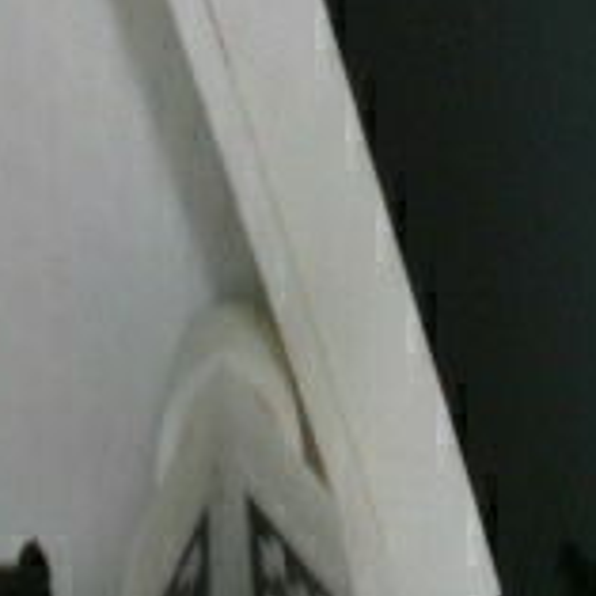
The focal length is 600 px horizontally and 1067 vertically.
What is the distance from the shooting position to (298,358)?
0.13 metres

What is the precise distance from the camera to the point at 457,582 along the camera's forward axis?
140 millimetres

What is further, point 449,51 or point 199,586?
point 449,51

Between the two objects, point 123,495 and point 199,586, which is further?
point 123,495

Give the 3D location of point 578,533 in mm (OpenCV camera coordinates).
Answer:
(77, 36, 171)

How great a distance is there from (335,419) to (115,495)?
6.5 cm

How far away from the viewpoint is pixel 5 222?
5.81 inches

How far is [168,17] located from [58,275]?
0.153 ft

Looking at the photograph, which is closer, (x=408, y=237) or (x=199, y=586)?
(x=199, y=586)

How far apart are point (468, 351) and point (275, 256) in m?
0.06

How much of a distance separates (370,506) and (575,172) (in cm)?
7.4

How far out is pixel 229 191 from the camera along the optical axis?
0.15 m

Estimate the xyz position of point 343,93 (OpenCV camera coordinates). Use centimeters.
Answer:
(0.9, -2.4, 12.3)

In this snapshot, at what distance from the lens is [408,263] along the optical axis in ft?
0.52

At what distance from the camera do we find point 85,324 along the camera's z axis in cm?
15.3

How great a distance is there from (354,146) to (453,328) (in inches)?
2.03

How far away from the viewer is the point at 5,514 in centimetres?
15.8

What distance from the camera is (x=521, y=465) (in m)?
0.17

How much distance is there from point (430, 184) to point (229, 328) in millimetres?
56

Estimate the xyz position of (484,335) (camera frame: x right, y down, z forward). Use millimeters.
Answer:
(49, 6, 162)

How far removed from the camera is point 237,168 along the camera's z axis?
124mm
